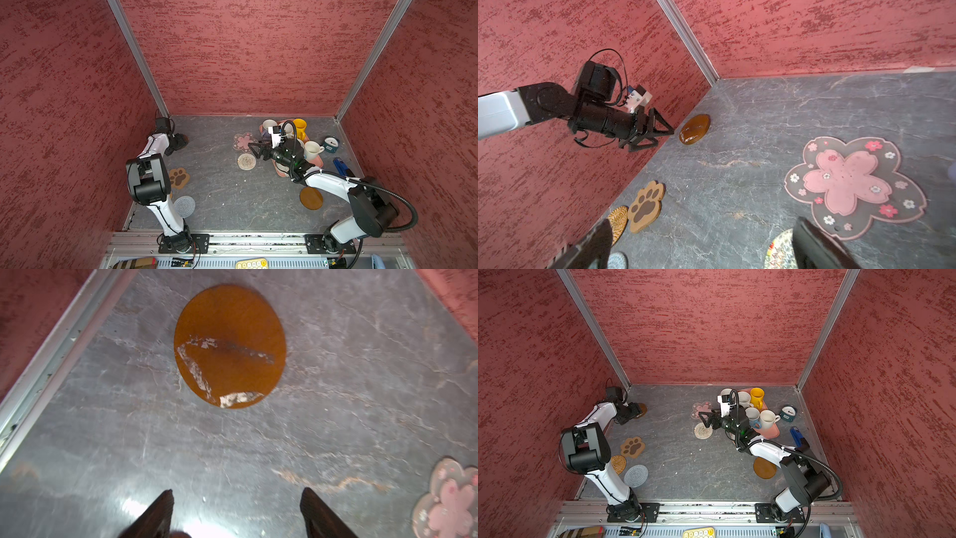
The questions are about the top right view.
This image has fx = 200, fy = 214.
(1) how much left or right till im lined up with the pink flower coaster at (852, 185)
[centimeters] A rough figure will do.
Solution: Close to 21cm to the right.
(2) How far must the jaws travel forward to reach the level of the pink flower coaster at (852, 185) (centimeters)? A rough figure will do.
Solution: 14cm in the pointing direction.
